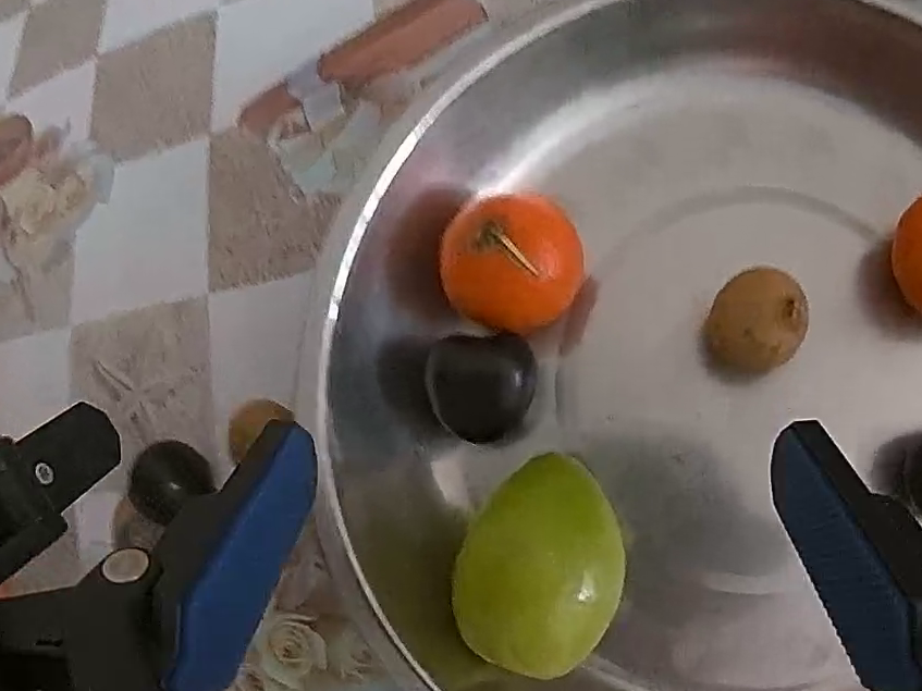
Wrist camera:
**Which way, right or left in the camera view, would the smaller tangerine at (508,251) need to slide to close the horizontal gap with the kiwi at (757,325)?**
Right

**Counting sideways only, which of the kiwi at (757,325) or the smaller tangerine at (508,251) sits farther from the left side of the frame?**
The kiwi

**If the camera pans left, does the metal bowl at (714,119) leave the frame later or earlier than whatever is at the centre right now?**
Earlier

